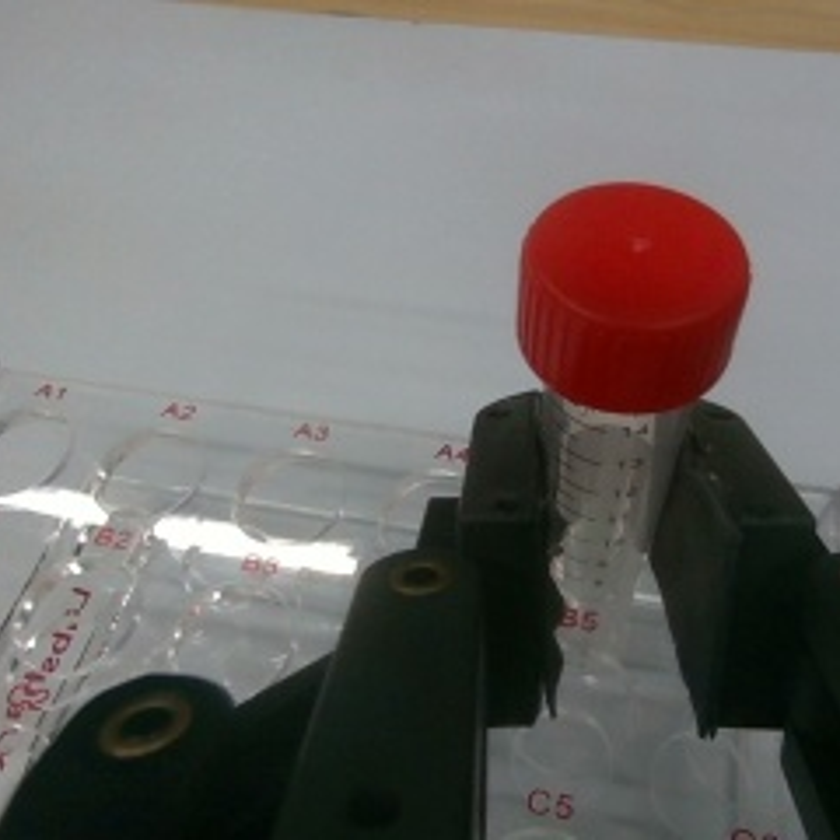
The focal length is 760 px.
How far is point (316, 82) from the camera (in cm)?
30.3
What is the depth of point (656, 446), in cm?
7.4
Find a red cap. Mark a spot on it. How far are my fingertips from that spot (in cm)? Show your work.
Where the fingertips would meet: at (587, 463), depth: about 11.2 cm
Red cap: at (635, 271), depth: about 5.6 cm
Forward = object depth - fingertip depth = 5.6 - 11.2 = -5.6 cm
Right of the fingertips: about -0.1 cm
Down from the fingertips: about -1.7 cm
Straight-line distance = sqrt(forward^2 + right^2 + down^2) = sqrt((-5.6)^2 + (-0.1)^2 + (-1.7)^2) = 5.9 cm
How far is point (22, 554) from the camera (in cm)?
11.6
